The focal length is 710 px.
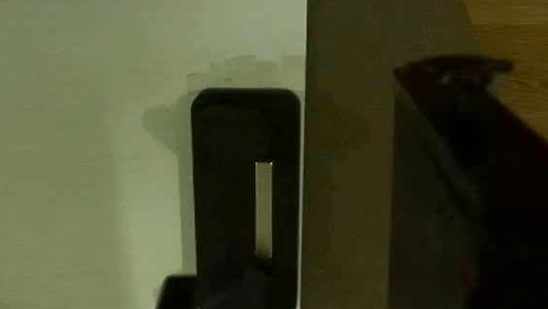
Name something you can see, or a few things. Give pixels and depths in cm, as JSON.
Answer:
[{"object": "pale plate", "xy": [73, 99], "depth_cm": 40.0}, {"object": "black fitting", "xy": [227, 138], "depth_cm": 38.3}]

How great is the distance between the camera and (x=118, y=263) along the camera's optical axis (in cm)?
42.7

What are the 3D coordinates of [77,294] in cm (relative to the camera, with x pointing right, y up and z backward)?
(-12.3, -8.7, -43.6)

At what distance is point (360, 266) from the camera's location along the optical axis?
42.4 cm

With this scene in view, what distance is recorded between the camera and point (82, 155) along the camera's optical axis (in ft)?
1.340

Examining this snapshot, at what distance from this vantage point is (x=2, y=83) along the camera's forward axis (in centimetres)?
40.1

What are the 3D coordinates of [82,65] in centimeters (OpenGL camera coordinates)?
(-10.6, 4.9, -39.3)

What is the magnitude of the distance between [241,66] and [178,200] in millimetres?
87

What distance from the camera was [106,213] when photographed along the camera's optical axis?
1.370 ft

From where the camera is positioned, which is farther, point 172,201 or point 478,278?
point 172,201

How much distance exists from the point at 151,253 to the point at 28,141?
0.097 m

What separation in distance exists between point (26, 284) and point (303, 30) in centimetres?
23.2

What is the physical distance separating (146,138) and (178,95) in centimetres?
3.2

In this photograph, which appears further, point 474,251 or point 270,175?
point 270,175

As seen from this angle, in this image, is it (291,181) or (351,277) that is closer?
(291,181)

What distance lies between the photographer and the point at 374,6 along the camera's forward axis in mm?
384

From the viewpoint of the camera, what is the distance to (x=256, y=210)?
1.307ft

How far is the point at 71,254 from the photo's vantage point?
1.403 feet
